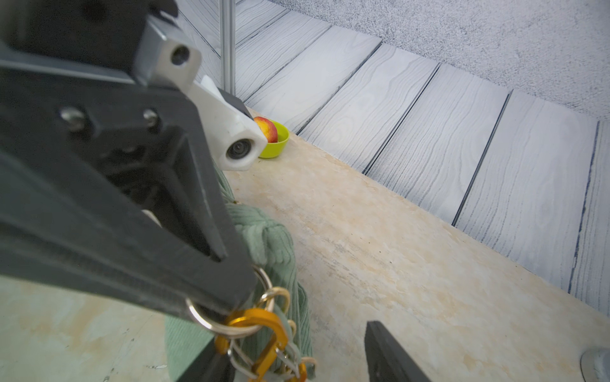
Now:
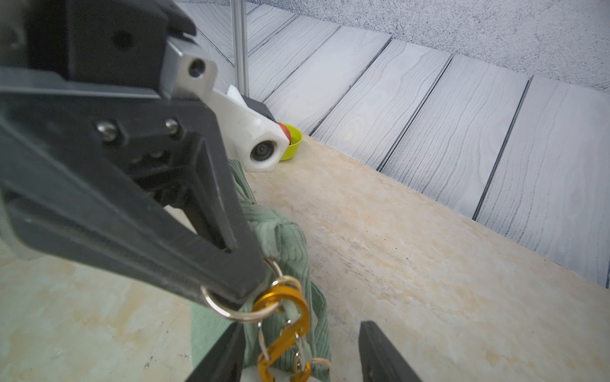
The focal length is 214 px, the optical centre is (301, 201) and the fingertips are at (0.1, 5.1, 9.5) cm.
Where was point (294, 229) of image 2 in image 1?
[280, 232]
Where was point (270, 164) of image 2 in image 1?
[247, 163]
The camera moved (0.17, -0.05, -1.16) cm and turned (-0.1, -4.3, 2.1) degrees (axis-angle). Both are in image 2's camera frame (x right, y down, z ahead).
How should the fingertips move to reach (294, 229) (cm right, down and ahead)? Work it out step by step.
Same point in image 1: (280, 232)
Lens distortion: small
Without the rotation = (280, 232) rotated by (0.1, 4.3, -2.1) degrees = (297, 232)
Disparity in x = 297 - 294 = 3 px, too small to triangulate
Depth by eye ~ 9.9 cm
Right of the camera = (x - centre x) * depth / focal length = (294 - 301) * 9.9 / 214 = -0.3 cm
Down from the camera = (y - centre y) * depth / focal length = (229 - 201) * 9.9 / 214 = 1.3 cm
From the fingertips = (right, down, depth) - fingertips = (-0.3, 1.3, 9.9) - (0.1, 5.1, 9.5) = (-0.4, -3.8, 0.4) cm
Between the fingers? no
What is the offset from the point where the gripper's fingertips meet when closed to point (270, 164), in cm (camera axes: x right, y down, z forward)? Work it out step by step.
Same point in image 1: (247, 163)
Lens distortion: small
Without the rotation = (247, 163) rotated by (0.1, 4.3, -2.1) degrees = (262, 165)
Disparity in x = 262 - 270 = -8 px, too small to triangulate
Depth by eye ~ 15.6 cm
Right of the camera ~ -2.3 cm
Down from the camera ~ -2.5 cm
From the fingertips = (right, down, depth) - fingertips = (-2.3, -2.5, 15.6) - (0.1, 5.1, 9.5) = (-2.4, -7.6, 6.1) cm
Between the fingers? no
